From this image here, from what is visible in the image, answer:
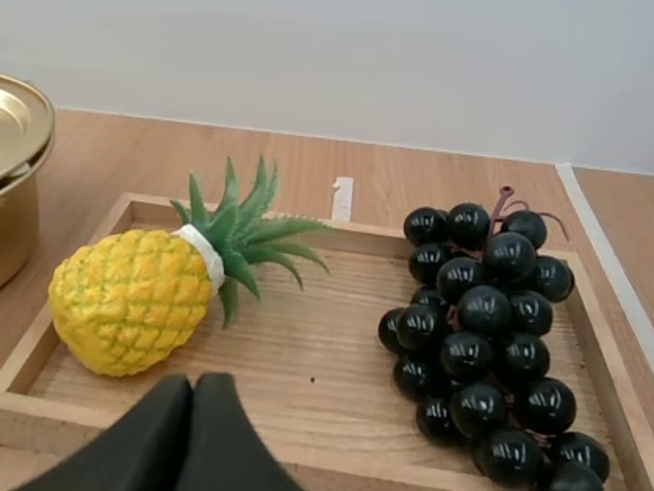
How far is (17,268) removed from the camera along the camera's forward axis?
0.311m

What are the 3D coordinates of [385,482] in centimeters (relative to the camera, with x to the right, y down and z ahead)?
(2.1, 8.5, 22.2)

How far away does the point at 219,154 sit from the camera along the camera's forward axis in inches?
17.63

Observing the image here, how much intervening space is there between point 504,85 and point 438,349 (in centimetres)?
26.2

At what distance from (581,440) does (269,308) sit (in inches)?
5.83

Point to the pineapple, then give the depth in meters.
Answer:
(138,302), 0.230 meters

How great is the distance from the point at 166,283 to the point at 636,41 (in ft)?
1.183

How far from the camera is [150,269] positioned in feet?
0.775

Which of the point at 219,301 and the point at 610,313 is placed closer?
the point at 219,301

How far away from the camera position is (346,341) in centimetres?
29.5

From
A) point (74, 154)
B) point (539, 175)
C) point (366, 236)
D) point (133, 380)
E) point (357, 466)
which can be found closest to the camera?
point (357, 466)

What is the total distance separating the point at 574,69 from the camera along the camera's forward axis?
0.438 m

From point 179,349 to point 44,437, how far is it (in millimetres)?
70

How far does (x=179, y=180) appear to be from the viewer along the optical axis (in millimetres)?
412

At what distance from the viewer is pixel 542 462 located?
0.711 feet

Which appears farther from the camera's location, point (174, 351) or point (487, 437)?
point (174, 351)

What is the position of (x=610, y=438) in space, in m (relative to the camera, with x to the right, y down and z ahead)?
(0.117, 0.080, 0.266)

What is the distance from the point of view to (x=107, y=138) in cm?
45.0
